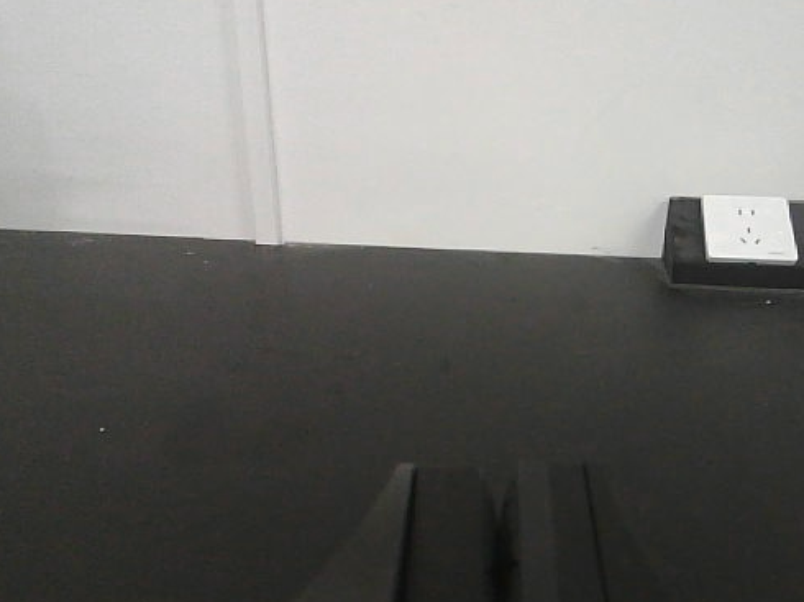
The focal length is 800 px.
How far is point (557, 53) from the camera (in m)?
0.78
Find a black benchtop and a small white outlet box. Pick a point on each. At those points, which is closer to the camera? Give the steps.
Black benchtop: at (210, 402), depth ≈ 52.8 cm
Small white outlet box: at (745, 227), depth ≈ 79.4 cm
Compare the depths: 52.8 < 79.4
Closer to the camera: black benchtop
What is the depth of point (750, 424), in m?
0.52
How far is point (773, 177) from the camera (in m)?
0.82
